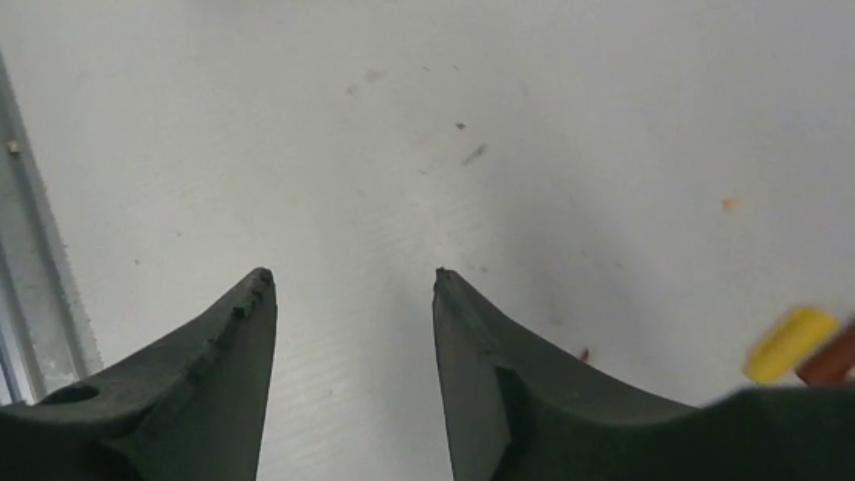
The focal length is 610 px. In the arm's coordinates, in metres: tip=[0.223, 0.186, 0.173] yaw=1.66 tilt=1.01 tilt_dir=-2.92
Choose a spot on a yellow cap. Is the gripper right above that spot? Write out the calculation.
Yellow cap: pixel (804, 328)
Going straight down, the gripper lands at: (421, 281)
Error right in the image: about 0.168 m
Error up in the image: about -0.020 m
Image right, in the arm's axes = (cos(yaw), sin(yaw)) = (cos(1.66), sin(1.66)) = (-0.089, 0.996)
Image up, in the arm's axes = (-sin(yaw), cos(yaw)) = (-0.996, -0.089)
Move = error right * image right + error up * image up = 0.168 * (-0.089, 0.996) + (-0.020) * (-0.996, -0.089) = (0.005, 0.169) m
New position = tip + move = (0.223, 0.186) + (0.005, 0.169) = (0.228, 0.355) m
Distance to move = sqrt(0.005^2 + 0.169^2) = 0.169 m
Lined up (within 0.02 m)? 0.169 >= 0.02, so no
